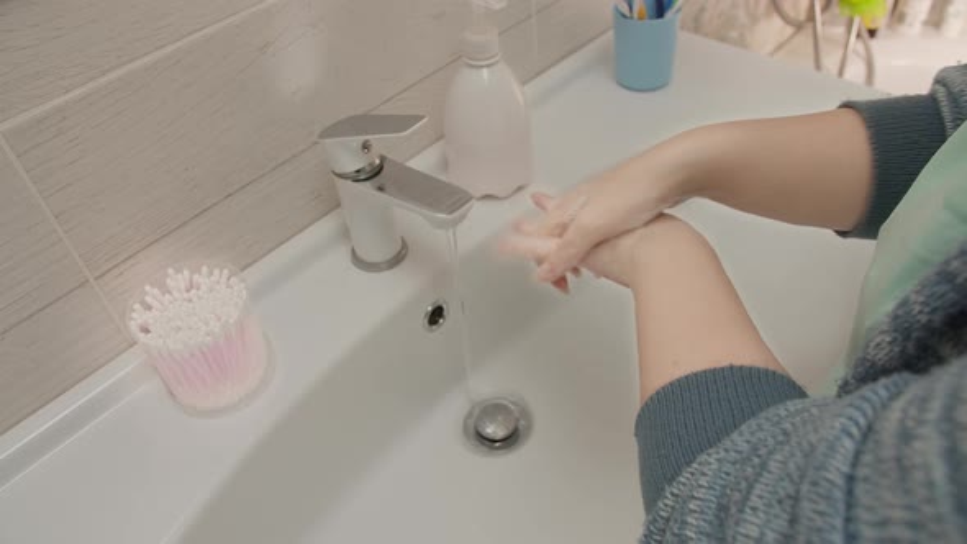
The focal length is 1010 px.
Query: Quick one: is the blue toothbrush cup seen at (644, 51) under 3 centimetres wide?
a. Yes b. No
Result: b. No
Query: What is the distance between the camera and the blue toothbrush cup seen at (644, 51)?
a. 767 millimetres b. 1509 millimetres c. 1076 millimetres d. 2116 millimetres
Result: c. 1076 millimetres
